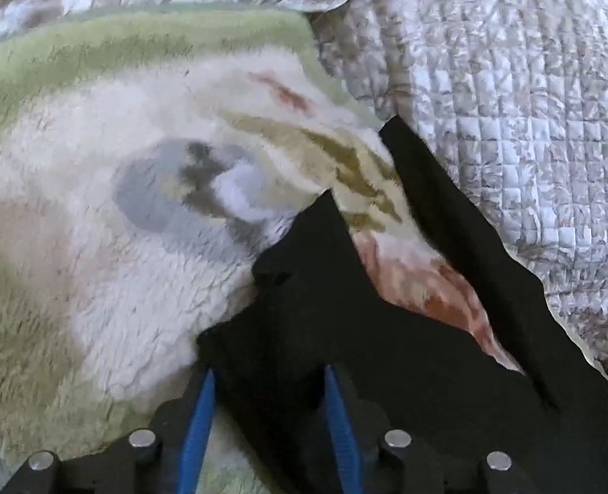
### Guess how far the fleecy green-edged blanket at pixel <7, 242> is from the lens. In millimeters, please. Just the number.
97

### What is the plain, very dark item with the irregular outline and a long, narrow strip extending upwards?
It is a piece of black fabric, possibly a garment.

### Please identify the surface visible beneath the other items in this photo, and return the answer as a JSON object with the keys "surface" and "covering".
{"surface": "soft, fabric-covered surface resembling a bed", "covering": ["fleecy patterned blanket", "pale quilted cover"]}

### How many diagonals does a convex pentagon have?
A convex pentagon has five diagonals.

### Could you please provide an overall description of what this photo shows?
The photo looks down on soft bedding, with a fluffy multicoloured blanket on the left and a pale, shiny quilted cover on the right. A piece of black fabric is spread across the lower right. The dark jaws of a gripper, with blue inner faces and silver-coloured fasteners, reach in from the bottom edge.

